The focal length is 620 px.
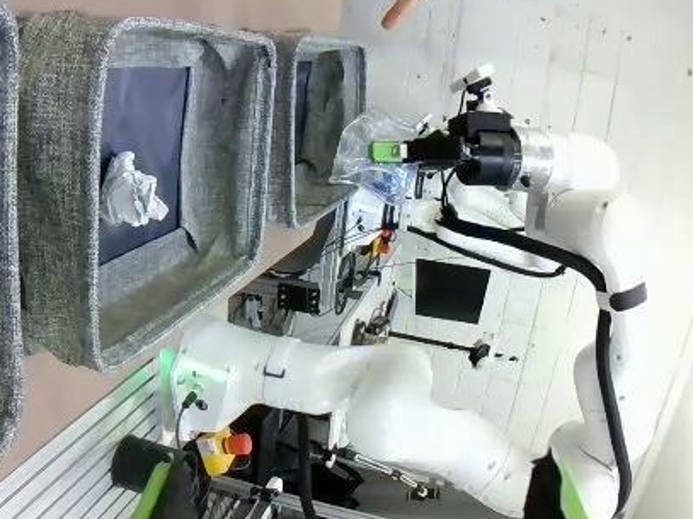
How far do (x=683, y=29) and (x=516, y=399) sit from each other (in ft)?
8.07

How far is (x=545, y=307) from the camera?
3.54 metres

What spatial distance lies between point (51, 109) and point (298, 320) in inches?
72.85

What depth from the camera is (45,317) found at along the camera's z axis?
34.5 centimetres

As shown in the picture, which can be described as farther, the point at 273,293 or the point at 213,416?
the point at 273,293

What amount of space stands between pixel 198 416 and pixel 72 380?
1.746ft

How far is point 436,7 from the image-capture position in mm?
3231

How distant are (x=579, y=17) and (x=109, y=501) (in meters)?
3.25

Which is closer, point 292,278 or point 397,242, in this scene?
point 292,278

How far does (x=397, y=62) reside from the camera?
3369 millimetres

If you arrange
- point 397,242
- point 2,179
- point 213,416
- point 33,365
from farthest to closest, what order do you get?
point 397,242 > point 213,416 > point 33,365 > point 2,179

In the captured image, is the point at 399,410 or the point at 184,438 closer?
the point at 399,410

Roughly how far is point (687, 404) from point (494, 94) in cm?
215.4

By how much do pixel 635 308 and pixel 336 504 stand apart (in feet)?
12.10

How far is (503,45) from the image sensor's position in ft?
10.53

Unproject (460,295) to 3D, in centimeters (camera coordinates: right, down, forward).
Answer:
(56.6, 17.2, 302.1)

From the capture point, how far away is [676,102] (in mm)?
3046

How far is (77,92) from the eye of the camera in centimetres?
29.9

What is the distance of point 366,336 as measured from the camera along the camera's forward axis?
8.201ft

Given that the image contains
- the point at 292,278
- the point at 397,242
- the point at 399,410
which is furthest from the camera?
the point at 397,242

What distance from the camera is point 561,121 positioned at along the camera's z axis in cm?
324.7

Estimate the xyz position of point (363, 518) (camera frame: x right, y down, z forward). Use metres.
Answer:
(0.122, 1.716, 3.862)

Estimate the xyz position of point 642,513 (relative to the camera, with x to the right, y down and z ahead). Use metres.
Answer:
(1.976, 1.629, 3.509)
